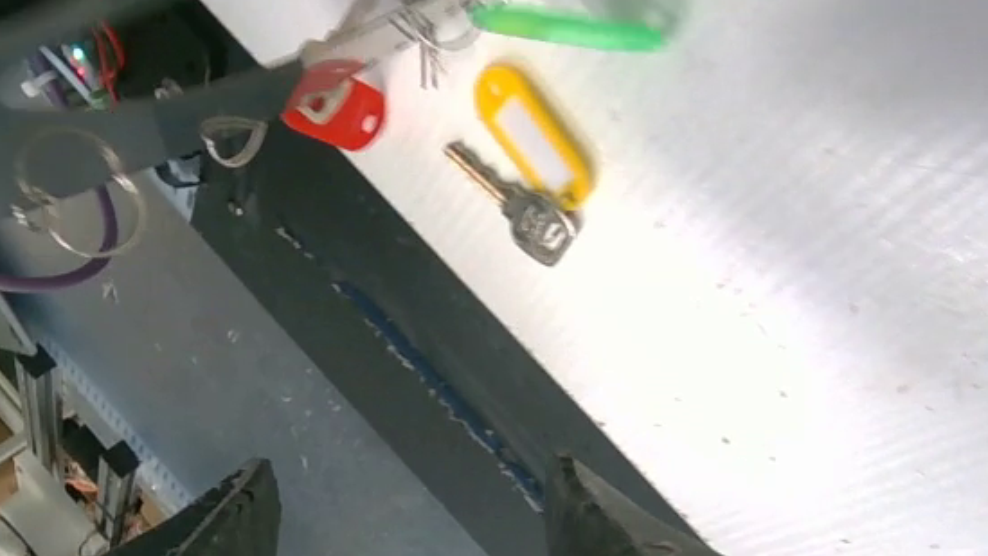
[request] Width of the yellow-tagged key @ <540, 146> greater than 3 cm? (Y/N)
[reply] N.
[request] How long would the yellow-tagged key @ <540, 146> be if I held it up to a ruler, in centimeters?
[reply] It comes to about 4.9 cm.
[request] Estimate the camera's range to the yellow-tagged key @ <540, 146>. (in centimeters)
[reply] Maybe 23.4 cm.
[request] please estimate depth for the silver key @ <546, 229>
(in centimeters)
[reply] The depth is 24.9 cm.
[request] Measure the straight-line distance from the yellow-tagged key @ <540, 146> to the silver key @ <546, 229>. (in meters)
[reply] ~0.027 m
